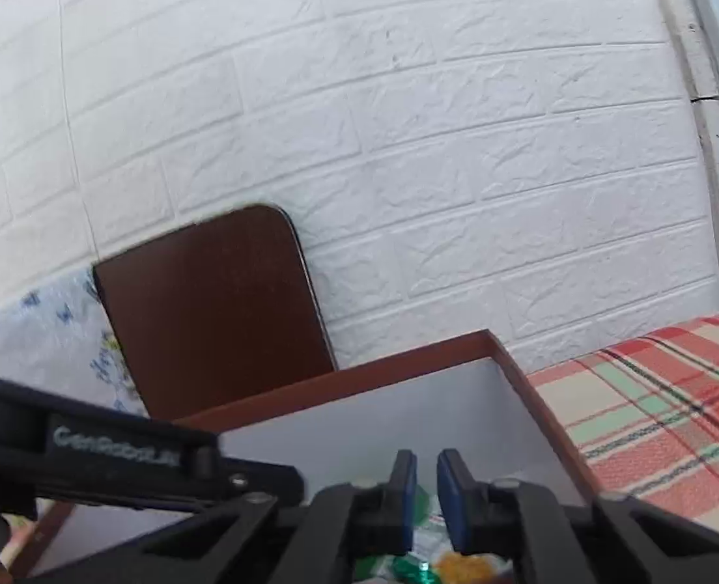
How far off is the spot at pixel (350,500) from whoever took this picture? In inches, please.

3.4

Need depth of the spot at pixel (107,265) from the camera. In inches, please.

16.9

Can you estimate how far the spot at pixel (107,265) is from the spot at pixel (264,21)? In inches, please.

10.9

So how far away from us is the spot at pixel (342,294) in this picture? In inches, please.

18.2

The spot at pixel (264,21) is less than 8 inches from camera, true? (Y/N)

N

